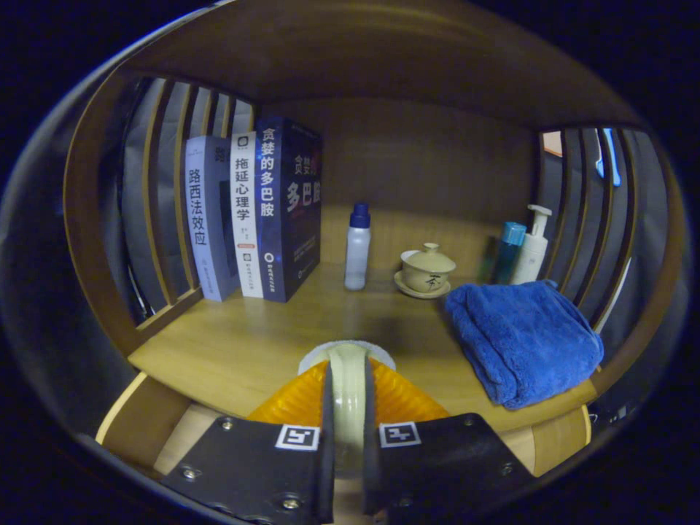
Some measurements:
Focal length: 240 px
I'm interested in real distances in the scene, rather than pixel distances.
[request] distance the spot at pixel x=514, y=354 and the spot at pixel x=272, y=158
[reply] 32 cm
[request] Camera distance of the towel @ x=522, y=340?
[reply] 16 cm
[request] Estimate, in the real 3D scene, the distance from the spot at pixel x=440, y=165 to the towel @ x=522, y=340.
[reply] 33 cm
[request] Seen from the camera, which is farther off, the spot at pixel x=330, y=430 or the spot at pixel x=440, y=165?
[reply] the spot at pixel x=440, y=165
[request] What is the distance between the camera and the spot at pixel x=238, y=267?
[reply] 29 cm
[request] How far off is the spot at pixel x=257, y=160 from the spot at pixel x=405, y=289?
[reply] 28 cm
